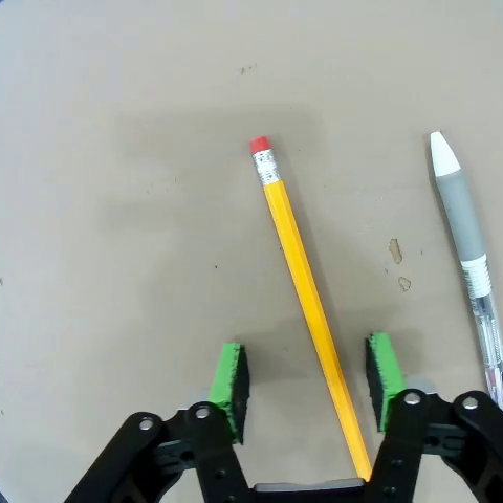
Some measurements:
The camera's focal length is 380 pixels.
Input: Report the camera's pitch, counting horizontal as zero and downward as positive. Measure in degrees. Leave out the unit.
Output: 76
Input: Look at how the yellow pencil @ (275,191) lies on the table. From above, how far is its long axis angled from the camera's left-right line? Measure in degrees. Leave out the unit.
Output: 71
